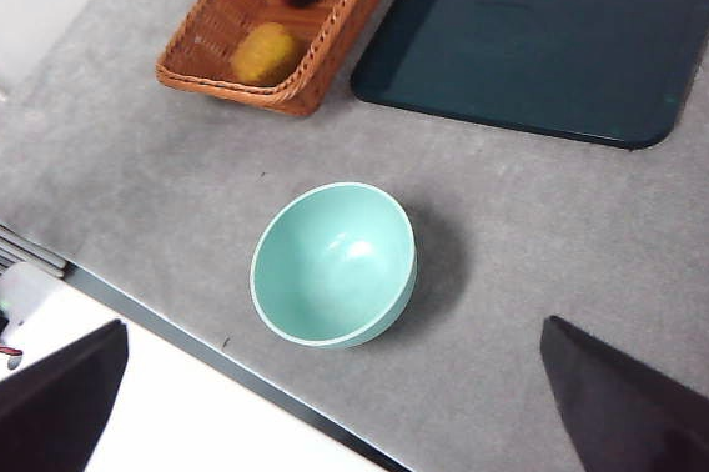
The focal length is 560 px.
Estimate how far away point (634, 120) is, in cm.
39.5
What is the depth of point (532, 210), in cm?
39.8
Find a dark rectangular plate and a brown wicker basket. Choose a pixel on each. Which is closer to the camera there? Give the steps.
Dark rectangular plate: pixel (536, 54), depth ~ 46.0 cm
Brown wicker basket: pixel (215, 43), depth ~ 60.6 cm
Comparison: 46.0 < 60.6
Closer: dark rectangular plate
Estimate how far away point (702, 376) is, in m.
0.309
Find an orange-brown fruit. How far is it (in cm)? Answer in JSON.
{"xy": [265, 54], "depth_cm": 52.2}
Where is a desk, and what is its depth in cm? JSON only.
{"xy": [112, 164], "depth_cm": 62.0}
